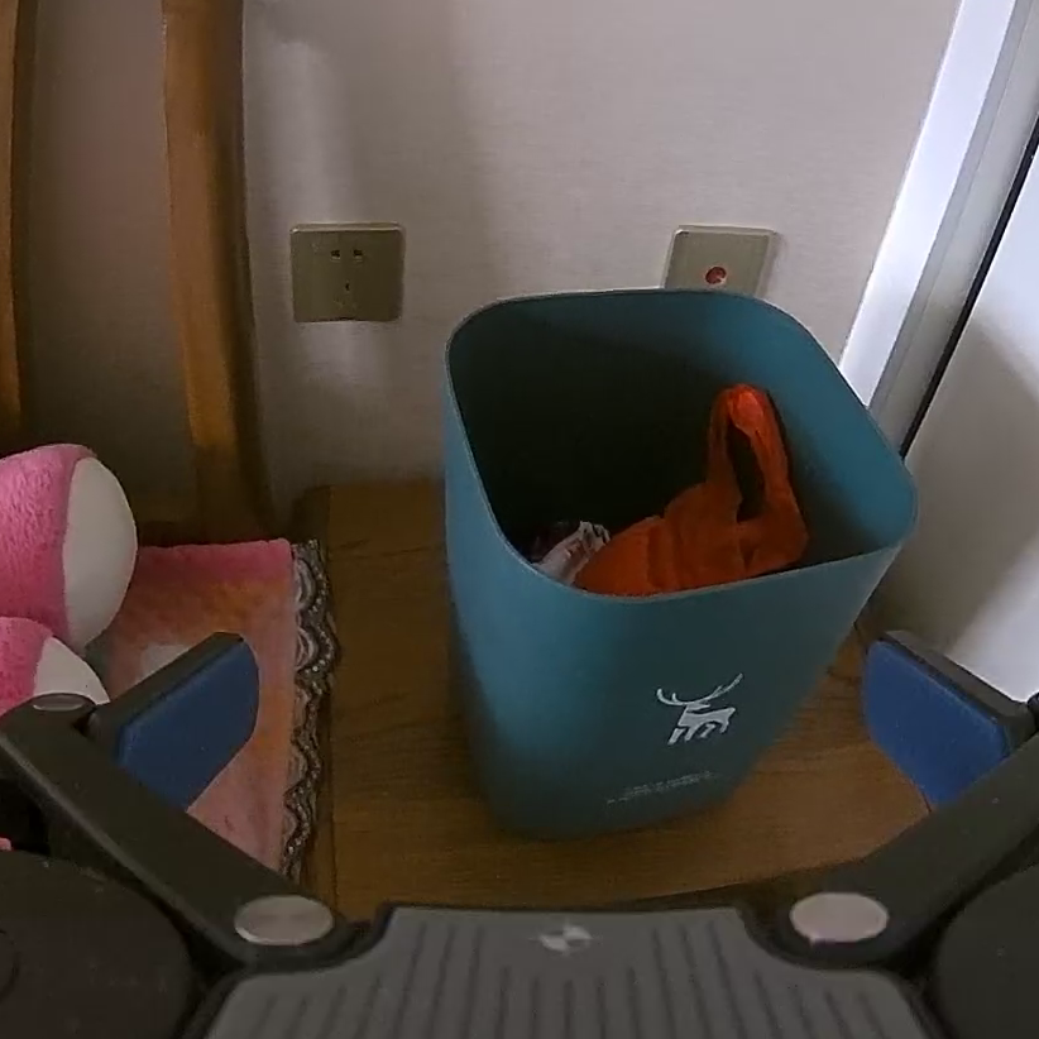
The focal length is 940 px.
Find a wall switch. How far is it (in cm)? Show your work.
Position in the image: (344, 266)
Opposite edges: (292, 274), (402, 274)
Size in the image = 402 − 292 = 110 px
True size ≈ 8.5 cm
Distance from the camera = focal length × true size ÷ size in the image = 940 × 8.5 ÷ 110 = 72.6 cm
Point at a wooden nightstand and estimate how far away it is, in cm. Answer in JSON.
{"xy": [407, 831], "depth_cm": 58.8}
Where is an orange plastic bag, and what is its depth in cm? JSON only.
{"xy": [731, 528], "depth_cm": 61.2}
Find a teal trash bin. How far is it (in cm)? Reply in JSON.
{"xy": [611, 710], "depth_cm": 46.3}
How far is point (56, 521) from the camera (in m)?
0.506
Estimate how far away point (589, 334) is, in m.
0.576
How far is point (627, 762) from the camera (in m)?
0.513
